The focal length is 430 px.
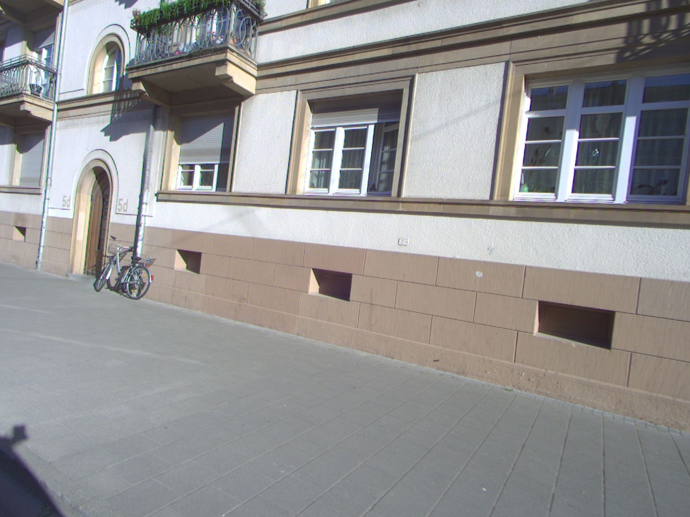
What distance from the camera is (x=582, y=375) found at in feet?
16.8

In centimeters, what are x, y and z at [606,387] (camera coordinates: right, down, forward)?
(306, 145, 498)

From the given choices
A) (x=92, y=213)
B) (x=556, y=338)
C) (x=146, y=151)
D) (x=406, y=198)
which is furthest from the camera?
(x=92, y=213)

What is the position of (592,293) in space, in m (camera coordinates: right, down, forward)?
(2.95, 0.41, 5.11)

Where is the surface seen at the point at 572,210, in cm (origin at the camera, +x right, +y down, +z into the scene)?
(277, -56, 526)

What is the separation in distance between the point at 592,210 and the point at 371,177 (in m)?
3.53

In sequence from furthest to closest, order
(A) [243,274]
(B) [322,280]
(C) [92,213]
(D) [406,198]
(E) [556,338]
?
(C) [92,213] > (A) [243,274] > (B) [322,280] > (D) [406,198] > (E) [556,338]

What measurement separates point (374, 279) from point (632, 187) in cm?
350

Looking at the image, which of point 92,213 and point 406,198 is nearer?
point 406,198

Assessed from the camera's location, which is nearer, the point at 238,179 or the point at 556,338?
the point at 556,338

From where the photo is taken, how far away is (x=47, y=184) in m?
12.0

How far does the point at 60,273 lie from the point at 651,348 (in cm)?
1313

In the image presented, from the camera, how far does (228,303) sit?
8.19 meters

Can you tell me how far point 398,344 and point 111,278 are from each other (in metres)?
7.65

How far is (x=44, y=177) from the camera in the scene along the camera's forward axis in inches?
487

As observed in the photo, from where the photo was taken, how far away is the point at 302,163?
7.61 metres

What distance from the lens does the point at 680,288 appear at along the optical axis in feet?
15.4

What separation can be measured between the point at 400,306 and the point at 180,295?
16.3 ft

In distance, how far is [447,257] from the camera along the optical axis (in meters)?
6.08

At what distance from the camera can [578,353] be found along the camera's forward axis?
5.16 meters

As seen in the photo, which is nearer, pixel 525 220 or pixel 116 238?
pixel 525 220

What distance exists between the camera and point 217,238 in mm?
8471

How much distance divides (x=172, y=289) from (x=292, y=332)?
334 centimetres
